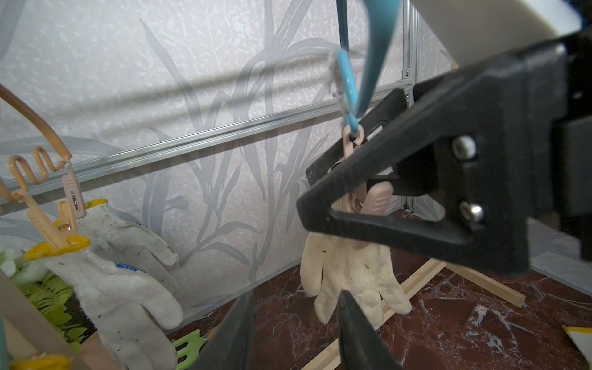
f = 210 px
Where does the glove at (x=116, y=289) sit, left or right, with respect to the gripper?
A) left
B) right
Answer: A)
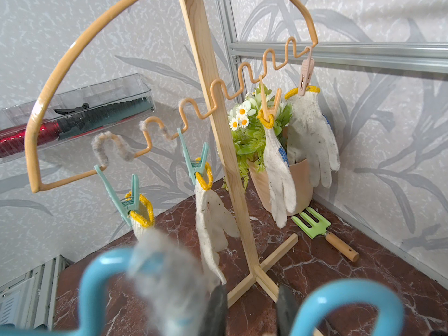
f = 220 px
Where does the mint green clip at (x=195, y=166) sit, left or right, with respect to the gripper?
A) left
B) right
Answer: A)
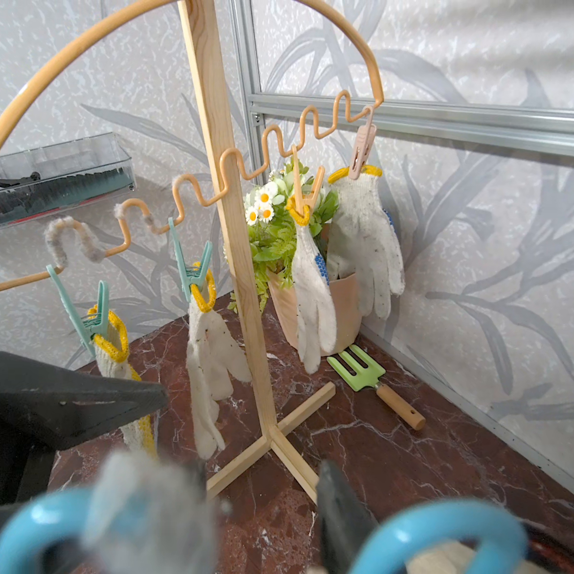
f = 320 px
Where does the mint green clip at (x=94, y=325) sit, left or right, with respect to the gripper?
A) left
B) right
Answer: A)
